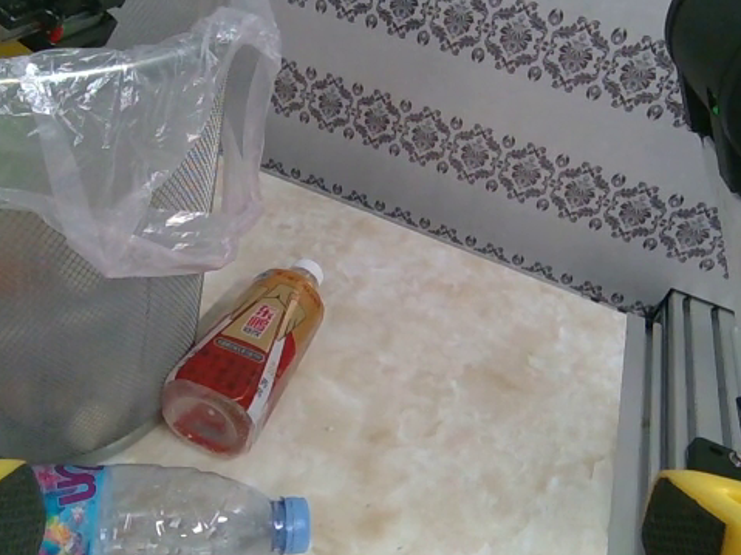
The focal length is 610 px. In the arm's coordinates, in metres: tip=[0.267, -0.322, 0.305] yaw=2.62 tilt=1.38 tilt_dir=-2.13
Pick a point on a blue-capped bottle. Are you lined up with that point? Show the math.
Blue-capped bottle: at (155, 529)
Spot straight below the gripper: below the image
Gap right in the image: about -0.060 m
Gap up in the image: about 0.118 m
Image right, in the arm's axes = (cos(yaw), sin(yaw)) = (cos(2.62), sin(2.62)) = (-0.867, 0.498)
Image up, in the arm's axes = (-sin(yaw), cos(yaw)) = (-0.498, -0.867)
Move = gap right * image right + gap up * image up = -0.060 * (-0.867, 0.498) + 0.118 * (-0.498, -0.867) = (-0.007, -0.132) m
Goal = tip + move = (0.267, -0.322) + (-0.007, -0.132) = (0.260, -0.454) m
Length of the move = sqrt((-0.007)^2 + (-0.132)^2) = 0.132 m
Lined up (within 0.02 m)? 0.132 >= 0.02, so no
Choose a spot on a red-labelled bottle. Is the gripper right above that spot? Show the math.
Red-labelled bottle: at (240, 359)
Spot straight below the gripper: below the image
Gap right in the image: about -0.030 m
Gap up in the image: about 0.233 m
Image right, in the arm's axes = (cos(yaw), sin(yaw)) = (cos(2.62), sin(2.62)) = (-0.867, 0.498)
Image up, in the arm's axes = (-sin(yaw), cos(yaw)) = (-0.498, -0.867)
Move = gap right * image right + gap up * image up = -0.030 * (-0.867, 0.498) + 0.233 * (-0.498, -0.867) = (-0.090, -0.217) m
Goal = tip + move = (0.267, -0.322) + (-0.090, -0.217) = (0.177, -0.539) m
Length of the move = sqrt((-0.090)^2 + (-0.217)^2) = 0.235 m
Lined up (within 0.02 m)? 0.235 >= 0.02, so no
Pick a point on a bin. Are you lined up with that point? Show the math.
Bin: at (8, 347)
Spot straight below the gripper: below the image
Gap right in the image: about -0.141 m
Gap up in the image: about 0.163 m
Image right, in the arm's axes = (cos(yaw), sin(yaw)) = (cos(2.62), sin(2.62)) = (-0.867, 0.498)
Image up, in the arm's axes = (-sin(yaw), cos(yaw)) = (-0.498, -0.867)
Move = gap right * image right + gap up * image up = -0.141 * (-0.867, 0.498) + 0.163 * (-0.498, -0.867) = (0.041, -0.212) m
Goal = tip + move = (0.267, -0.322) + (0.041, -0.212) = (0.308, -0.534) m
Length of the move = sqrt(0.041^2 + (-0.212)^2) = 0.216 m
Lined up (within 0.02 m)? 0.216 >= 0.02, so no
